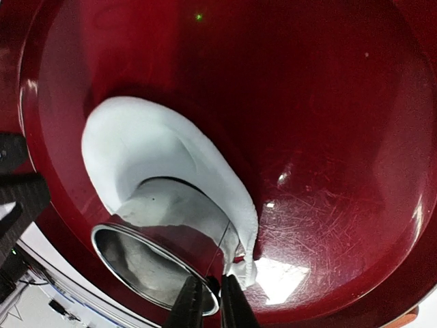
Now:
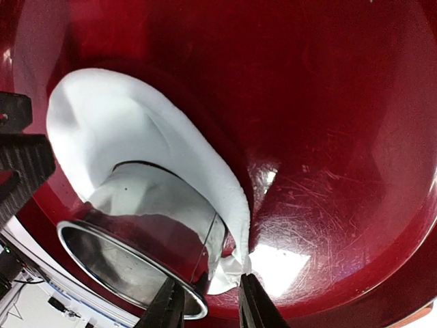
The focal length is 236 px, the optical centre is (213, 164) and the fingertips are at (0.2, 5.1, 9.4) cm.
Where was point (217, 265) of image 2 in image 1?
[231, 267]
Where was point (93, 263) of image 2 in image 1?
[119, 265]
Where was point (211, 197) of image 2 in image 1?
[227, 210]
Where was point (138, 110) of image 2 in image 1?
[170, 136]
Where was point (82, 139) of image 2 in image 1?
[115, 156]
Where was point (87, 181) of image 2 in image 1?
[115, 193]
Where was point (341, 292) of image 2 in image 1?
[339, 296]
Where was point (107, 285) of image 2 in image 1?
[130, 286]
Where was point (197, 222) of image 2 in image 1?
[216, 231]
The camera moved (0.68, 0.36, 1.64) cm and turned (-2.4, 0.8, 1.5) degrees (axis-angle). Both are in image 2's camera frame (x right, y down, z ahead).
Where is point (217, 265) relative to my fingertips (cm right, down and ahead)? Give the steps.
In image 1: (231, 267)
Lens distortion: too large to triangulate
Depth ≈ 9.1 cm
Right of the camera ≈ 0.1 cm
Down from the camera ≈ 4.1 cm
From the fingertips = (right, down, depth) - fingertips = (0.1, 4.1, 9.1) - (0.2, 5.1, 9.4) = (-0.1, -1.0, -0.3) cm
Between the fingers? maybe
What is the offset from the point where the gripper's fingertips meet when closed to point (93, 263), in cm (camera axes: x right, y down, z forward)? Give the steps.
In image 1: (119, 265)
Lens distortion: too large to triangulate
Depth ≈ 10.0 cm
Right of the camera ≈ -6.0 cm
Down from the camera ≈ 4.9 cm
From the fingertips = (right, down, depth) - fingertips = (-6.0, 4.9, 10.0) - (0.2, 5.1, 9.4) = (-6.2, -0.2, 0.6) cm
Between the fingers? no
